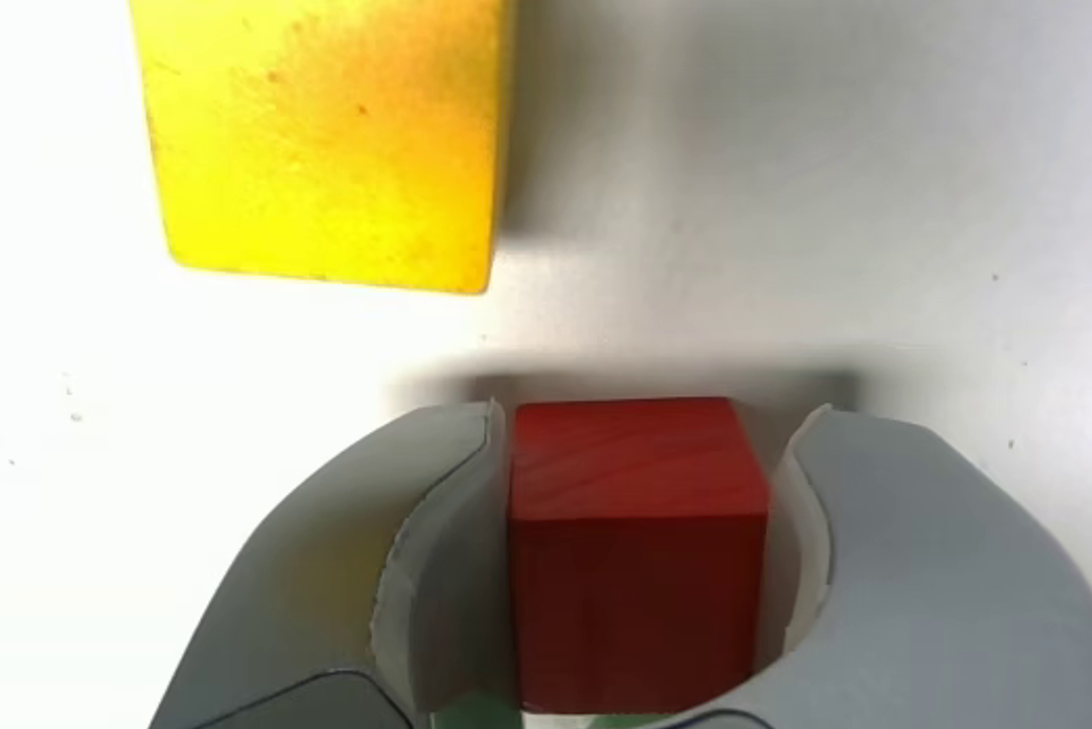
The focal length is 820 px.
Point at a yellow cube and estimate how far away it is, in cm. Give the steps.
Location: (326, 118)
Edge pixels: (151, 137), (502, 137)
Size in the image = 502 - 151 = 351 px
Real size ≈ 4.0 cm
Depth = focal length * real size / size in the image = 820 * 4.0 / 351 = 9.3 cm
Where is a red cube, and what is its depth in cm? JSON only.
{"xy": [637, 496], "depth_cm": 11.9}
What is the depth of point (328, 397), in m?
0.155
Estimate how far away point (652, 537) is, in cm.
11.5
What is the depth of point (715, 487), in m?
0.120
